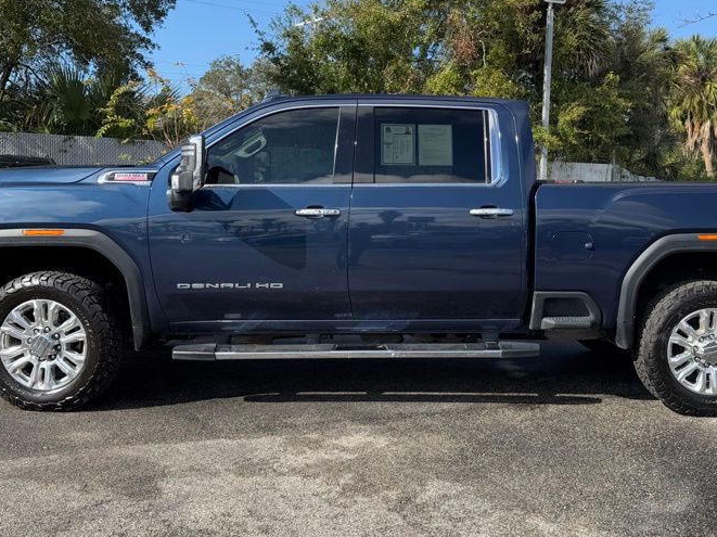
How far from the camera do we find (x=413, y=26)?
1761 centimetres

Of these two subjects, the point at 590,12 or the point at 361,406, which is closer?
the point at 361,406

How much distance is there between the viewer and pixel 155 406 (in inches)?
216

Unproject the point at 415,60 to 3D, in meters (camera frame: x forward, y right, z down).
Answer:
(18.05, 1.29, -4.67)

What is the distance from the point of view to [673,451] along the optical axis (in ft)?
15.0

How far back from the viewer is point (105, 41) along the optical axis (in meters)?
15.1

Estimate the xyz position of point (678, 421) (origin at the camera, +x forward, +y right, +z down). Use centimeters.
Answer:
(516, 205, 98)

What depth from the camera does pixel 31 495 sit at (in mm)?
4044

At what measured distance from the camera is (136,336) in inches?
206

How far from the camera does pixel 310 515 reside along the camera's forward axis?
379 centimetres

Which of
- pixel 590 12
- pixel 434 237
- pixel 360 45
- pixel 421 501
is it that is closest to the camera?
pixel 421 501

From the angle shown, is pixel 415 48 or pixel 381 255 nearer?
pixel 381 255

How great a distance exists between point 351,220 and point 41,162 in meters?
10.4

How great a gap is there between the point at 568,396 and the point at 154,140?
14.7 metres

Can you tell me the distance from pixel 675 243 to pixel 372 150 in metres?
2.02

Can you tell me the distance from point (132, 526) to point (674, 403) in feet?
11.1

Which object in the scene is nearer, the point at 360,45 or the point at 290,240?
the point at 290,240

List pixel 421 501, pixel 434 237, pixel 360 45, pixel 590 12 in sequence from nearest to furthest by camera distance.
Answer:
pixel 421 501
pixel 434 237
pixel 360 45
pixel 590 12

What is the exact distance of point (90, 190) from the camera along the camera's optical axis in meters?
5.16

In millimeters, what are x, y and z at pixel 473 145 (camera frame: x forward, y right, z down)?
(5279, 755, -804)

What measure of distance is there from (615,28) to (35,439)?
68.9 feet

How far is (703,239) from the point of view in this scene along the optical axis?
5060mm

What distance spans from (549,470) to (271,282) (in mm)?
2006
